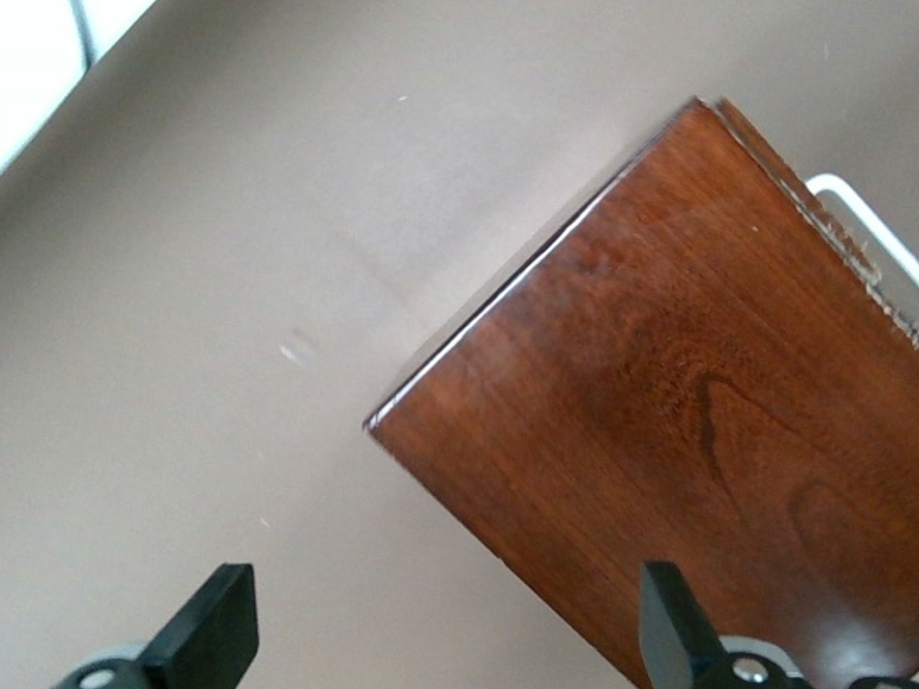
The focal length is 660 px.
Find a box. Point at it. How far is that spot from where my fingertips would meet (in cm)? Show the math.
Where the fingertips would meet: pixel (448, 588), depth ≈ 16.4 cm
Box: pixel (704, 437), depth ≈ 37.1 cm
Forward = object depth - fingertip depth = 37.1 - 16.4 = 20.7 cm
Right of the fingertips ≈ 13.2 cm
Down from the fingertips ≈ -0.7 cm
Total distance = √(forward² + right² + down²) = √(20.7² + 13.2² + (-0.7)²) = 24.6 cm
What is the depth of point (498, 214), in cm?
55.9
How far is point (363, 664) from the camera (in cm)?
62.0
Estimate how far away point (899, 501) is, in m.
0.376
